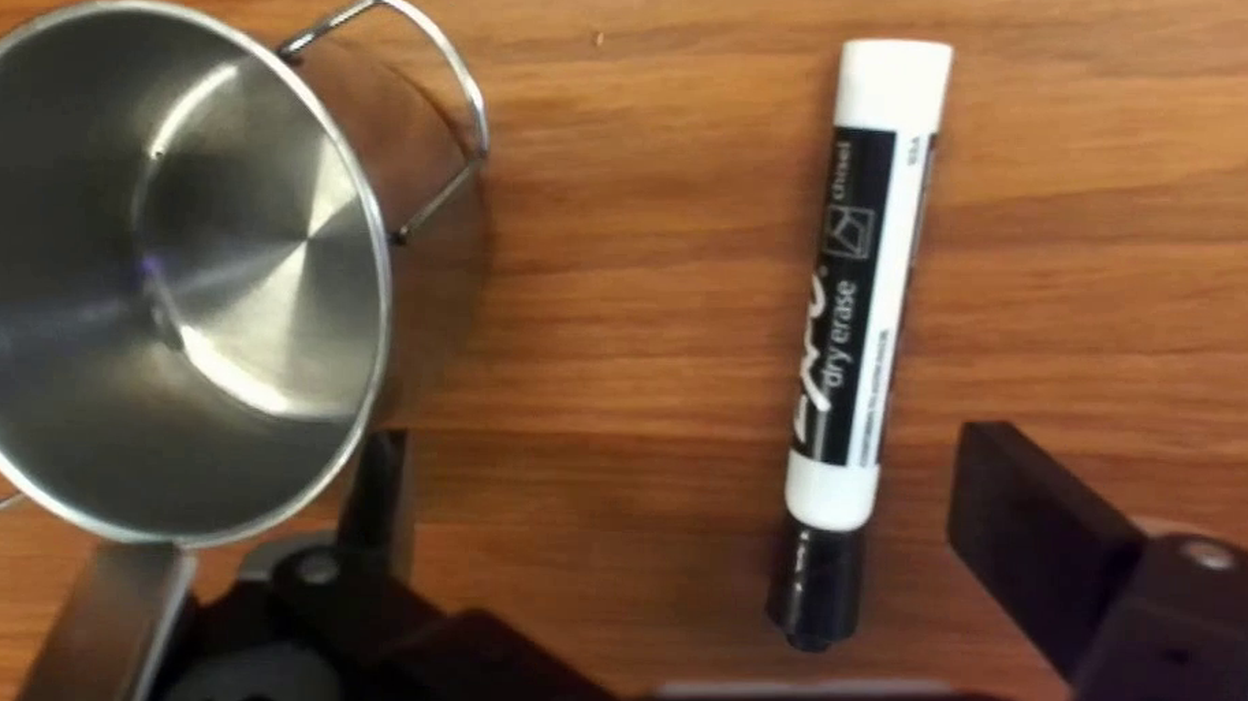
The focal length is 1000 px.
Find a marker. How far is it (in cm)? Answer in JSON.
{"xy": [891, 70], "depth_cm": 18.2}
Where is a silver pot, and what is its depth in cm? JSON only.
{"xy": [193, 190], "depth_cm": 24.4}
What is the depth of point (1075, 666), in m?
0.13
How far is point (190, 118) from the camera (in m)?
0.24
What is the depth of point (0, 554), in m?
0.29
